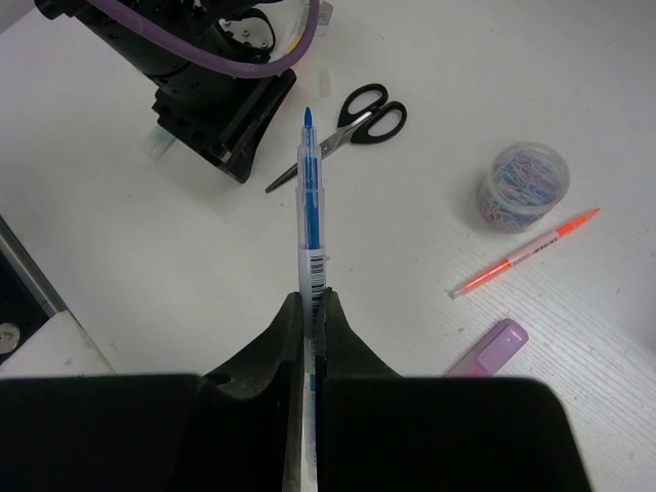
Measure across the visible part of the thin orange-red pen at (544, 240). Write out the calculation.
Real span ≈ 14.8 cm
Edges: (450, 294), (599, 210)
Span in pixels = √((599 - 450)² + (294 - 210)²) = 171 px
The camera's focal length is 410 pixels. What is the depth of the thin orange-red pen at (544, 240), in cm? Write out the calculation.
Distance = focal length × real span / span in pixels = 410 × 14.8 / 171 = 35.5 cm
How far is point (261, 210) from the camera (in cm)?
39.0
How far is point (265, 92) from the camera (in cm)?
32.4
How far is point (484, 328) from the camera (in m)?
0.330
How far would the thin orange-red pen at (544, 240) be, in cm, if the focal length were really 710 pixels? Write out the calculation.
Distance = focal length × real span / span in pixels = 710 × 14.8 / 171 = 61.5 cm
